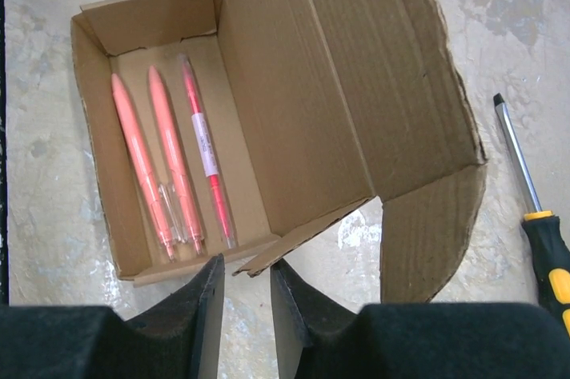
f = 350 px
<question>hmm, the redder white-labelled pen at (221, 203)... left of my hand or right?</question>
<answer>Left</answer>
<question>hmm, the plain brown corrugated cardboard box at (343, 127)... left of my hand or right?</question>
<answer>Right</answer>
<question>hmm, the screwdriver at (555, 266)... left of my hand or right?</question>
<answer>Right</answer>
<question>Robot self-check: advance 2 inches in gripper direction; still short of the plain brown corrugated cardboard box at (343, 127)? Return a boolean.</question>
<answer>False</answer>
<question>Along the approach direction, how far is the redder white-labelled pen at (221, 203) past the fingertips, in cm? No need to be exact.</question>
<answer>About 8 centimeters</answer>
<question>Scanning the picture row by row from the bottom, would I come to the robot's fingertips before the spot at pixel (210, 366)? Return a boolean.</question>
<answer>False</answer>
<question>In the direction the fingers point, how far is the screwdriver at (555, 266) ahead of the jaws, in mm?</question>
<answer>About 43 millimeters</answer>
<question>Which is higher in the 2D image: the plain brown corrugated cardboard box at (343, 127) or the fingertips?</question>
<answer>The plain brown corrugated cardboard box at (343, 127)</answer>
